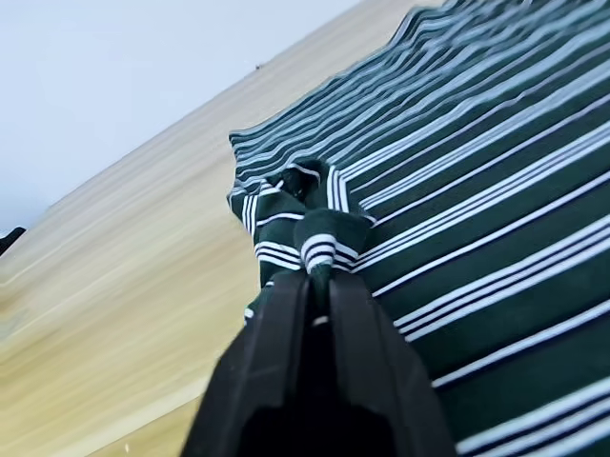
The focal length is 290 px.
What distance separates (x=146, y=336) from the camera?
0.543 ft

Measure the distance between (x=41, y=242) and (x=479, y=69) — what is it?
62.9 centimetres

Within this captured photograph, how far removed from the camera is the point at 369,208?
14.7cm

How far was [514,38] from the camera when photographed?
0.199 metres

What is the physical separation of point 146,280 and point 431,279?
0.198 m

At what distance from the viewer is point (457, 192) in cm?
12.8

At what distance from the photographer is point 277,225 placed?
5.12 inches

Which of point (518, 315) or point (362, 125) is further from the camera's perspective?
point (362, 125)

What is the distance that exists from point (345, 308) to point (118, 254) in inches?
11.00

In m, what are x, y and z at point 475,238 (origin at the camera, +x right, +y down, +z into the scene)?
(0.063, -0.003, 0.109)

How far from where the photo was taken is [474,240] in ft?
0.356

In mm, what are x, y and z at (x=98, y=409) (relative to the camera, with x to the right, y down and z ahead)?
(-104, 81, 142)

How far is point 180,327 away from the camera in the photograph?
0.157 m

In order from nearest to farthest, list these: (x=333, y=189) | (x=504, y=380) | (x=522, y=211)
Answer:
(x=504, y=380) → (x=522, y=211) → (x=333, y=189)

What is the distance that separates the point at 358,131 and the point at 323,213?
0.123 m

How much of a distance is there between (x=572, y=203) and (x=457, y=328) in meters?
0.063

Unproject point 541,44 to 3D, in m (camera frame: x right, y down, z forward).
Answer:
(0.146, -0.127, 0.178)

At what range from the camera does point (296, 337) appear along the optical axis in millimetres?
65

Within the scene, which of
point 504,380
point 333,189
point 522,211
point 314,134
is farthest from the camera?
point 314,134

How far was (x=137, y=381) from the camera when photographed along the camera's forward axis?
143 millimetres

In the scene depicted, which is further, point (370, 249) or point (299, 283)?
point (370, 249)

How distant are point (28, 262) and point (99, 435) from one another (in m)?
0.443

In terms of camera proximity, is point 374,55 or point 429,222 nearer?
point 429,222
